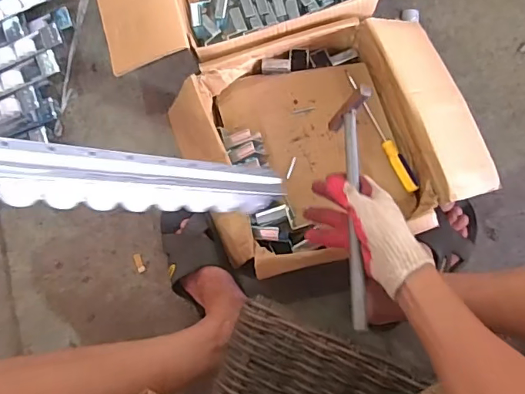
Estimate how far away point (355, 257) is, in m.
0.565
